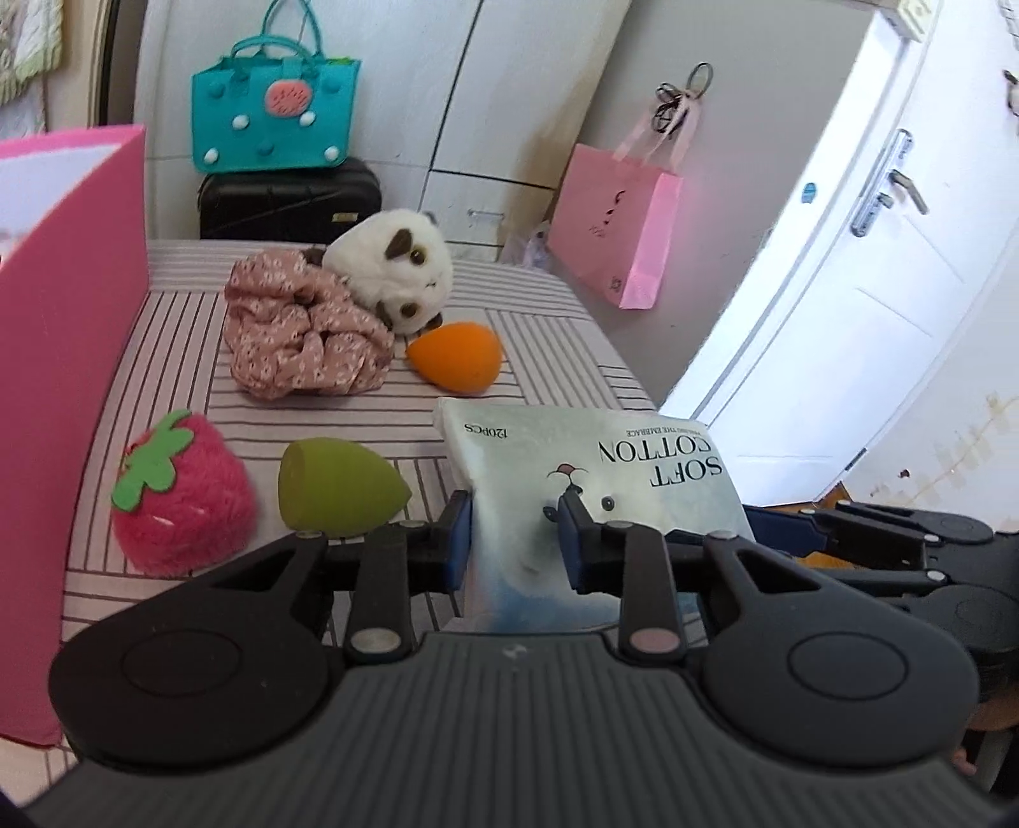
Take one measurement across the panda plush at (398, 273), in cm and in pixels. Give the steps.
Actual size ≈ 6.3 cm
Endpoints: (352, 298), (448, 247)
Apparent size = √((448 − 352)² + (298 − 247)²) = 109 px
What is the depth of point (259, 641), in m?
0.054
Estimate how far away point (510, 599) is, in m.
0.142
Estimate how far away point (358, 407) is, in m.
0.241
